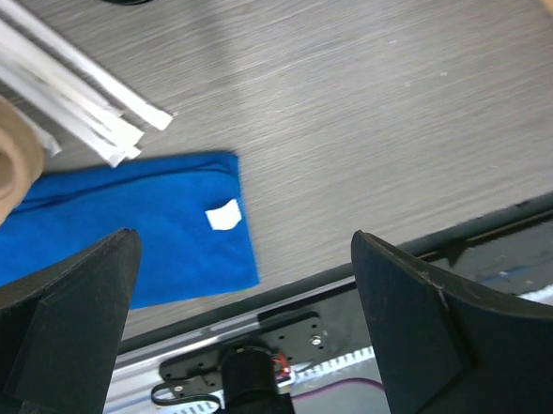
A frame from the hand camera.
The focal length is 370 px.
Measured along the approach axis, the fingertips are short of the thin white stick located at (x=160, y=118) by 6.3 in.
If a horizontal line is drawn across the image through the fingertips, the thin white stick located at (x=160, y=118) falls above it.
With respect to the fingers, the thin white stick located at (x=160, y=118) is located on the left.
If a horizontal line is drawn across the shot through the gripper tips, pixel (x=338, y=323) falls below it.
